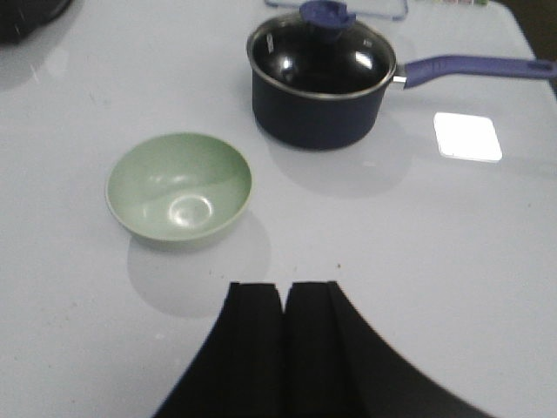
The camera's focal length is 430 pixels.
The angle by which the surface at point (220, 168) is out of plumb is 16 deg.
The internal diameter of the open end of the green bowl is 12.9 centimeters.
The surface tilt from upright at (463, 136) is 89 deg.
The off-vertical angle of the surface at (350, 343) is 56 deg.
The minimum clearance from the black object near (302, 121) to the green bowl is 7.6 centimeters.
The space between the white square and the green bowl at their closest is 25.3 centimeters.
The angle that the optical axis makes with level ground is 52 deg.
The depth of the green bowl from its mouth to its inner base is 5.1 centimeters.
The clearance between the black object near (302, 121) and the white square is 9.1 centimeters.
